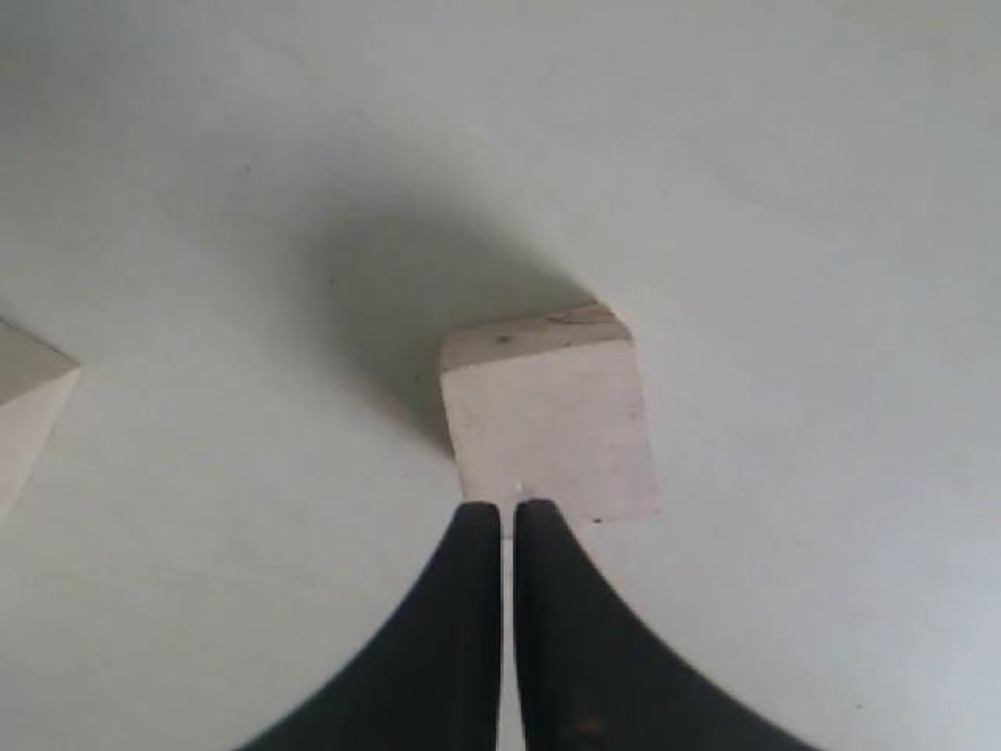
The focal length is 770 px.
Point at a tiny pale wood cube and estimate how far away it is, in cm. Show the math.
Location: (543, 391)
Edge pixels: (453, 440), (644, 404)
Apparent size = √((644 − 453)² + (440 − 404)²) = 194 px
Actual size ≈ 3.9 cm
Depth = focal length × actual size / apparent size = 770 × 3.9 / 194 = 15.5 cm
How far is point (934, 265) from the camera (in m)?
0.192
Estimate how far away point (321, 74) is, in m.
0.178
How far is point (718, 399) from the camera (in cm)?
19.8
